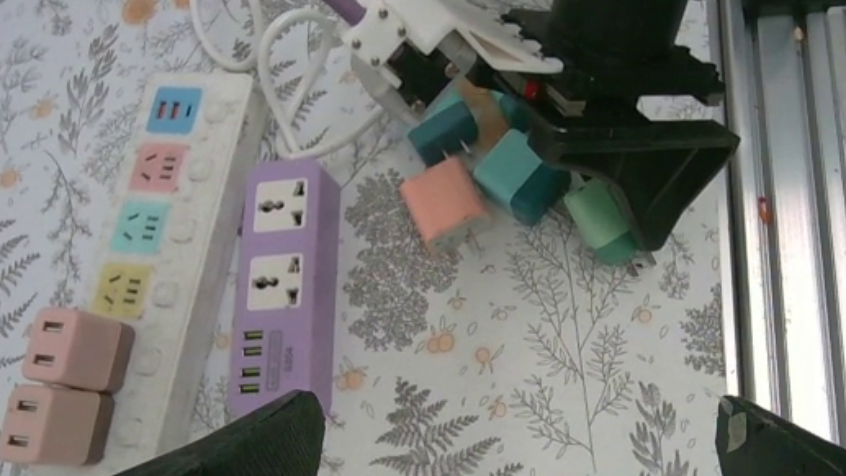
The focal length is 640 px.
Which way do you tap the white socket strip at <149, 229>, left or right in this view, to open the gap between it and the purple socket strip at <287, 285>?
left
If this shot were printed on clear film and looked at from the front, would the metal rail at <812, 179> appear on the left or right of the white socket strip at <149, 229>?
right
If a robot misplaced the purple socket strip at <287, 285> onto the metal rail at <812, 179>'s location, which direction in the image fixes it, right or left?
left
